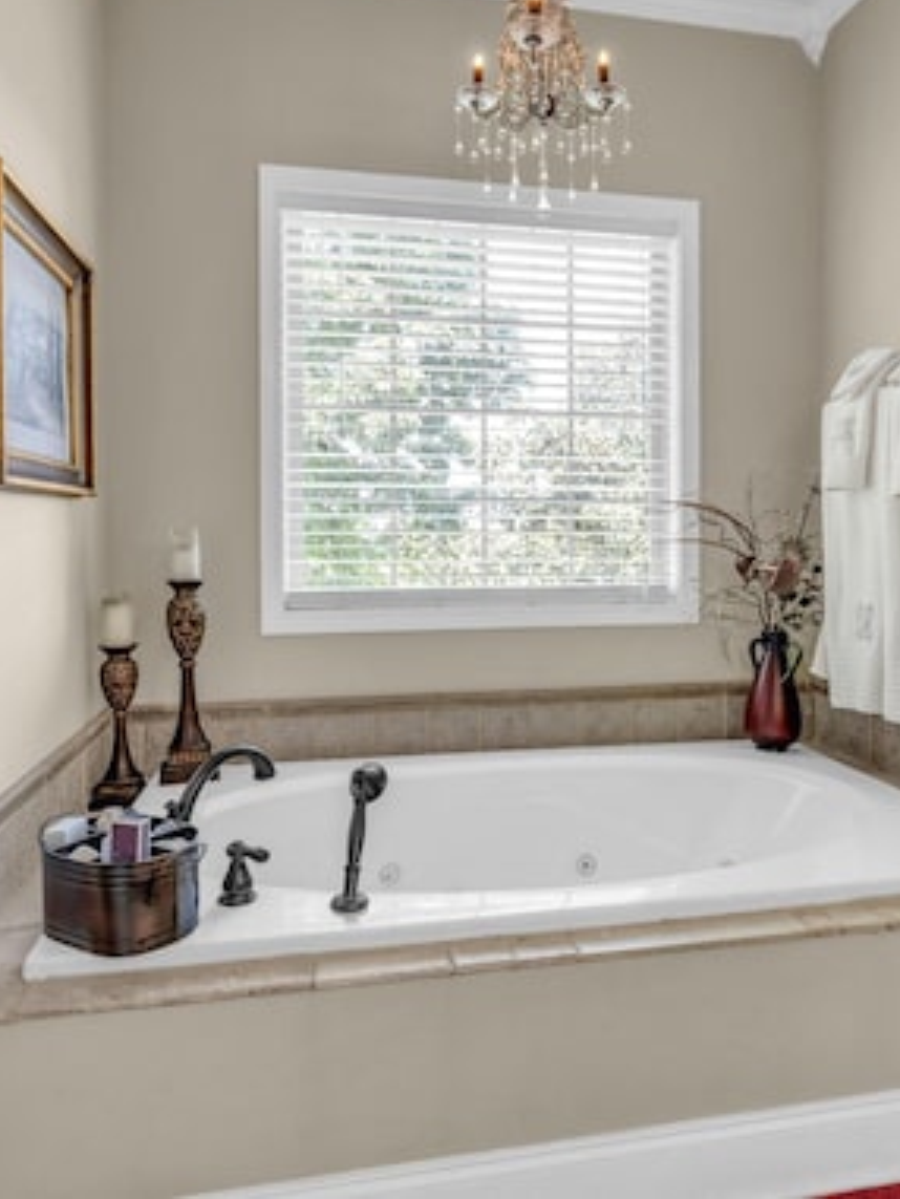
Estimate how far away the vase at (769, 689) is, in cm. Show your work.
Endpoints: (773, 627), (772, 752)
Real size: about 35.0 cm
Size in the image = sqrt((773 - 772)^2 + (752 - 627)^2) = 125 px
Focal length: about 950 px
Depth = focal length * real size / size in the image = 950 * 35.0 / 125 = 266.0 cm
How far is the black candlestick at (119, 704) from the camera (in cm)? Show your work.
Endpoints: (129, 646), (115, 808)
Real size: about 38.1 cm
Size in the image = sqrt((129 - 115)^2 + (808 - 646)^2) = 163 px
Depth = focal length * real size / size in the image = 950 * 38.1 / 163 = 222.1 cm
